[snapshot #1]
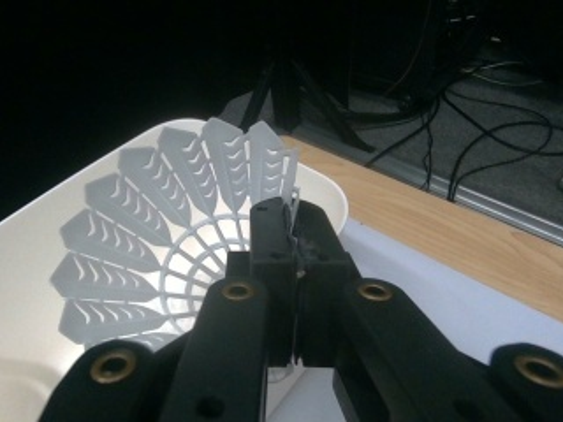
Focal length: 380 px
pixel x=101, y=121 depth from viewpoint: 1.21 meters.
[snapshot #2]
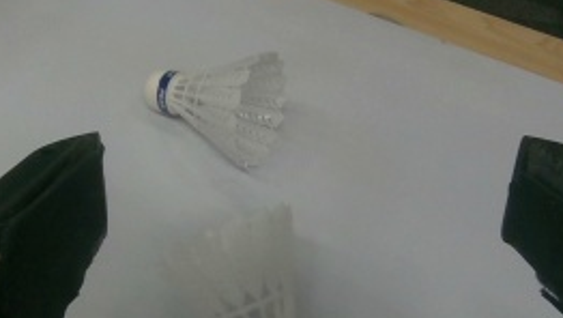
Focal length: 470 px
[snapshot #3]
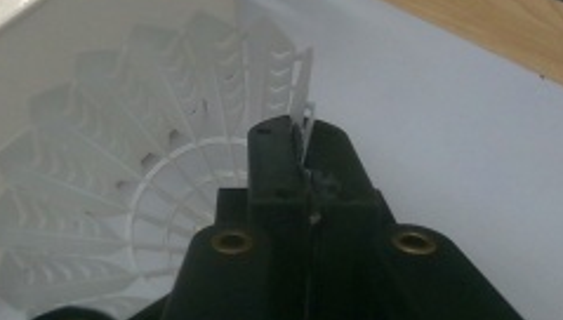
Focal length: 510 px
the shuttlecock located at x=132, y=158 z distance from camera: 0.16 meters.
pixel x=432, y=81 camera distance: 0.33 meters.
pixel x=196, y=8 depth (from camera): 0.25 meters.
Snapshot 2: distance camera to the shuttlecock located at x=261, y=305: 0.18 meters.
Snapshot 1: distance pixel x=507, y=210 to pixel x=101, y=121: 1.30 meters.
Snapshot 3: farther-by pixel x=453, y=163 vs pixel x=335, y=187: 0.22 meters.
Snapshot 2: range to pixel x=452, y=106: 0.32 meters.
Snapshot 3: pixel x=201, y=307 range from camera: 0.06 meters.
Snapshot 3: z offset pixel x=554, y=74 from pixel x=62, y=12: 0.18 meters.
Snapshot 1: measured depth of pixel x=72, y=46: 1.05 meters.
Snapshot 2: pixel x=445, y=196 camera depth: 0.28 meters.
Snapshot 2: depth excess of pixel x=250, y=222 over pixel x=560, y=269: 0.10 meters.
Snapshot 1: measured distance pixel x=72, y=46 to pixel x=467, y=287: 1.17 meters.
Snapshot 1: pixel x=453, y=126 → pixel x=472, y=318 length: 1.36 meters.
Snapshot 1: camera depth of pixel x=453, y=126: 1.53 meters.
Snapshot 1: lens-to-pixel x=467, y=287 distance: 0.35 meters.
